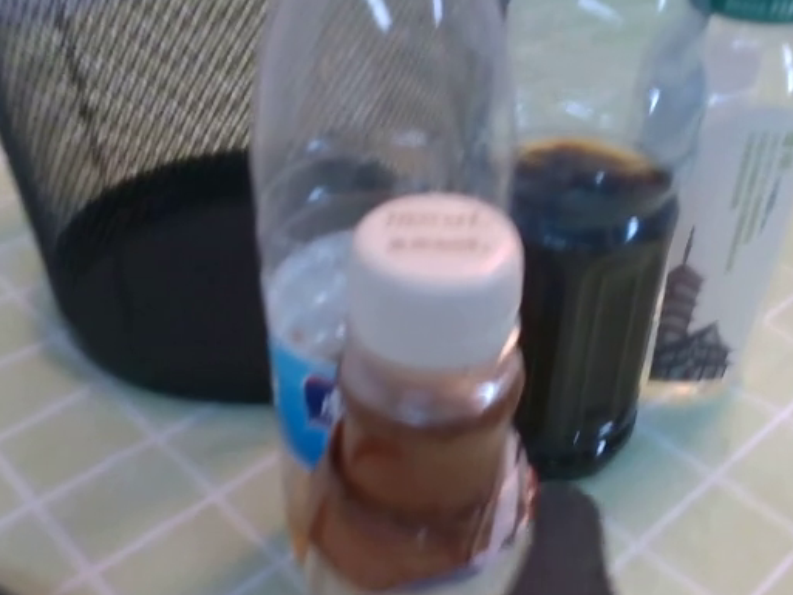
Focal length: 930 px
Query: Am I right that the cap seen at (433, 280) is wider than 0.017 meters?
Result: yep
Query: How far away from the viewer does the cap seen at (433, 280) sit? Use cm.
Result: The depth is 15.9 centimeters.
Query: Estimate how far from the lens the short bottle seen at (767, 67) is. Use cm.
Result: 30.2 centimeters.
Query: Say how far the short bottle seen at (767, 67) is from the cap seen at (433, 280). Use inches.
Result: Estimated: 7.6 inches.
